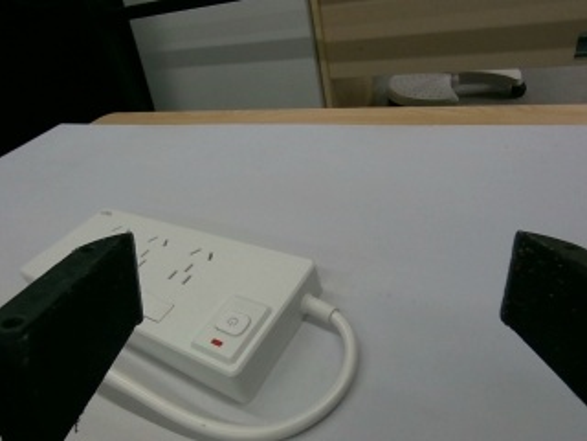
Question: How far off is the surface at x=155, y=107 from whoever took this picture (centimetres)? A rough figure will do.
Answer: 184

Question: Depth estimate for the surface at x=554, y=122, please. I need it in centimetres. A rough figure will do.
Answer: 41

Question: Judging from the image, how far is the surface at x=90, y=337 from the surface at x=564, y=100 (centimetres)? A rough figure will do.
Answer: 199

Question: Is the surface at x=277, y=379 further back in the scene than the surface at x=387, y=421?
Answer: Yes

Question: From the viewpoint of this shot, is the surface at x=582, y=261 under 4.5 cm away?
Answer: No

Question: Find the depth of the surface at x=90, y=337. I need it in centimetres. A rough figure will do.
Answer: 7

Question: Give the depth of the surface at x=564, y=100 relative to the camera. I need it in centimetres. A rough figure will do.
Answer: 163

